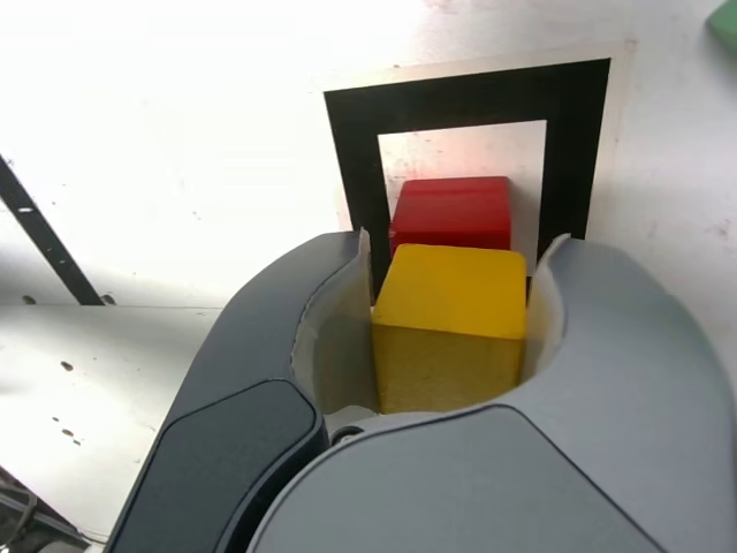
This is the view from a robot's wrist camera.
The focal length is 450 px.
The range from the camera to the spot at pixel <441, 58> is 15.2cm.
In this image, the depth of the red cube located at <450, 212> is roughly 15.9cm.
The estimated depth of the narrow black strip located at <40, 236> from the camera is 24.9cm.
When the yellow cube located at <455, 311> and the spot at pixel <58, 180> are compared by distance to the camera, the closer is the yellow cube located at <455, 311>.
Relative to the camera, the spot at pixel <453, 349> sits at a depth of 11.6cm.
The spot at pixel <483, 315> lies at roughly 11.6cm from the camera.
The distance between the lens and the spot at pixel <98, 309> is 28.1cm.
